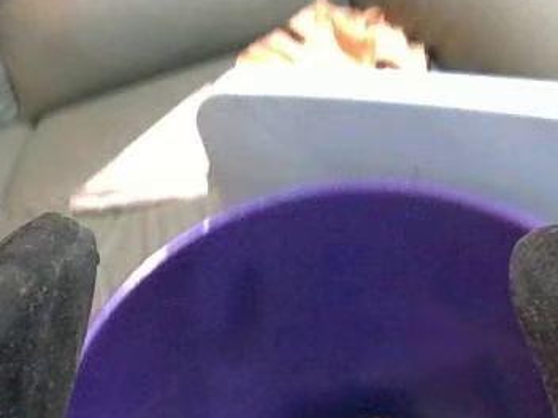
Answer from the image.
**Question:** Range to point 152,7? Round it.
**Answer:** ~88 cm

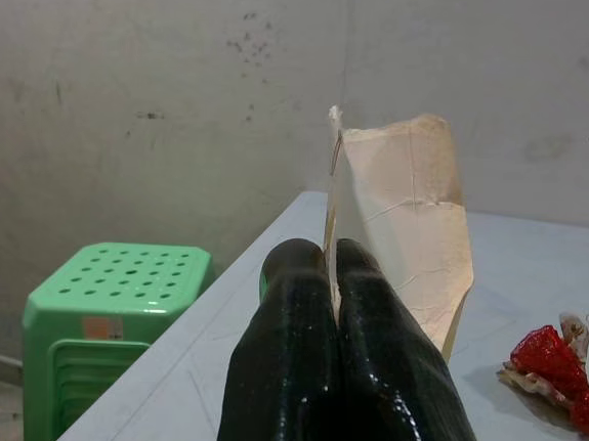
**Question:** Range to point 276,111? Round it.
**Answer:** ~82 cm

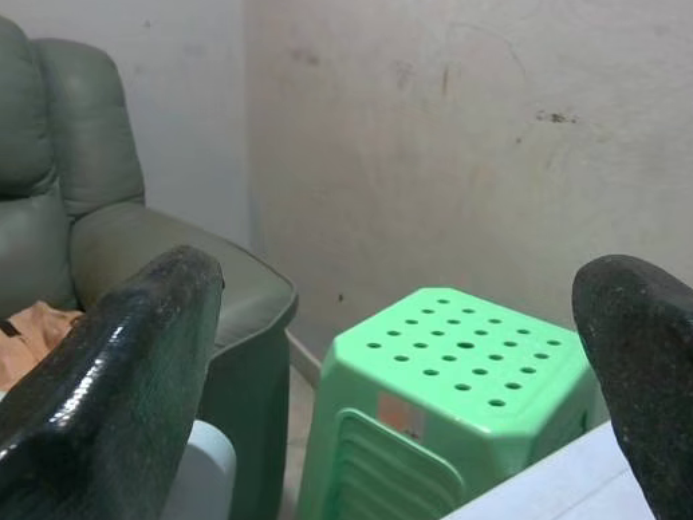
**Question:** Range to point 586,23? Round it.
**Answer:** ~67 cm

